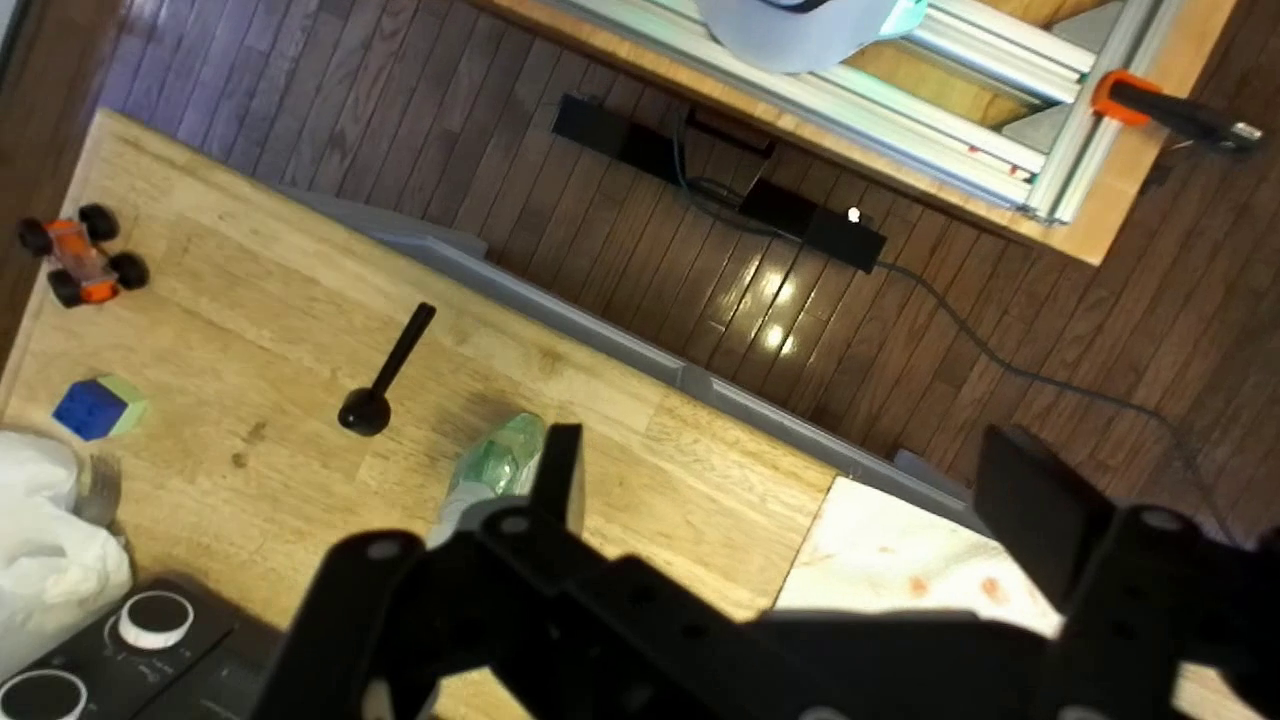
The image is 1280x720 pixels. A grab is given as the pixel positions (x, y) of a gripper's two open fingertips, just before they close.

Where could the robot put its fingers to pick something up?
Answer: [[48, 210], [118, 314]]

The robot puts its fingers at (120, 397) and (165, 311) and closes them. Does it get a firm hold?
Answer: No

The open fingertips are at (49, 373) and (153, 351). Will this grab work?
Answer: No

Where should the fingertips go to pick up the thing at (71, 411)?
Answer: [[109, 447], [113, 365]]

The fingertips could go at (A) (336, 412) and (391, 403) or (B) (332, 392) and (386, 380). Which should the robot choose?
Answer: A

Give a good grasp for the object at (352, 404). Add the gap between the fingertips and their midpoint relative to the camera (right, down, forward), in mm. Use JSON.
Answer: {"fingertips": [[334, 416], [395, 410]], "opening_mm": 48, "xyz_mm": [-211, 37, 552]}

